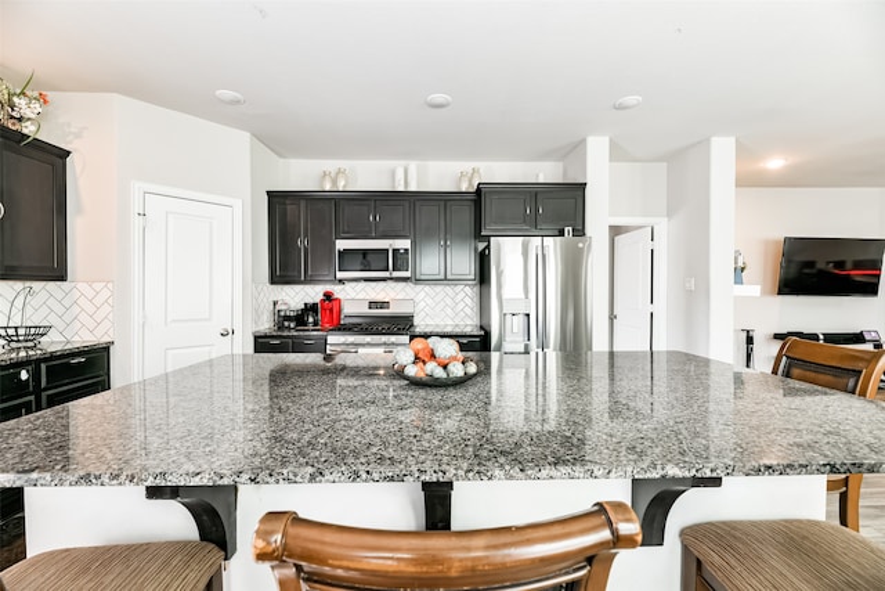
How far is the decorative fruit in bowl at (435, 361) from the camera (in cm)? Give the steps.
Endpoints: (393, 364), (478, 364)
Real span ≈ 28.9 cm
Span in the image = 478 − 393 = 85 px
Focal length ≈ 410 px
Distance = focal length × real span ÷ span in the image = 410 × 28.9 ÷ 85 = 139.4 cm
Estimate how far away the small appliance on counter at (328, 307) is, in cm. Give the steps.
Endpoints: (328, 289), (330, 329)
Real span ≈ 40.5 cm
Span in the image = √((330 − 328)² + (329 − 289)²) = 40 px
Distance = focal length × real span ÷ span in the image = 410 × 40.5 ÷ 40 = 415.1 cm
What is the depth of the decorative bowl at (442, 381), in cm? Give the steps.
Endpoints: (393, 371), (480, 373)
Real span ≈ 28.1 cm
Span in the image = √((480 − 393)² + (373 − 371)²) = 87 px
Distance = focal length × real span ÷ span in the image = 410 × 28.1 ÷ 87 = 132.4 cm
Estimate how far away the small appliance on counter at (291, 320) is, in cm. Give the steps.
Endpoints: (275, 318), (303, 318)
Real span ≈ 28.6 cm
Span in the image = 303 − 275 = 28 px
Distance = focal length × real span ÷ span in the image = 410 × 28.6 ÷ 28 = 418.8 cm
